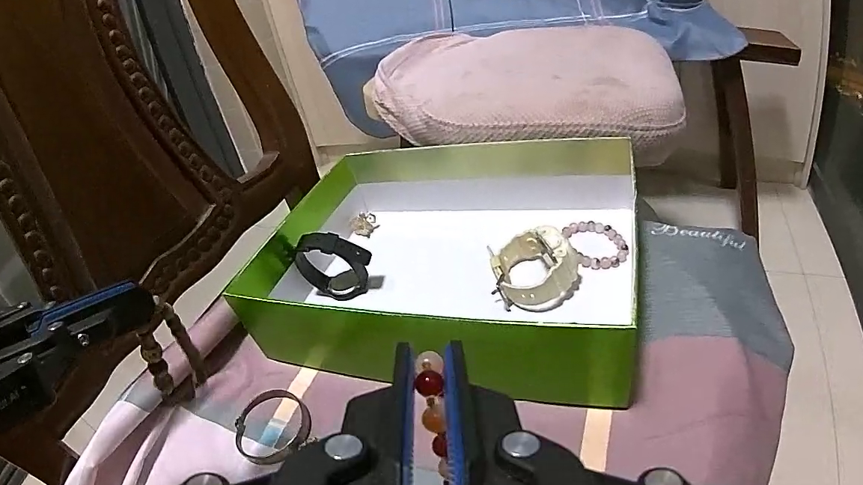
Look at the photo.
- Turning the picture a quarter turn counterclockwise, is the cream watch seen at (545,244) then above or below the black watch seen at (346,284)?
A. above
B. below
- A. above
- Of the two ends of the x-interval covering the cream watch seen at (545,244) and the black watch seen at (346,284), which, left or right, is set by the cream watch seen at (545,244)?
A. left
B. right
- B. right
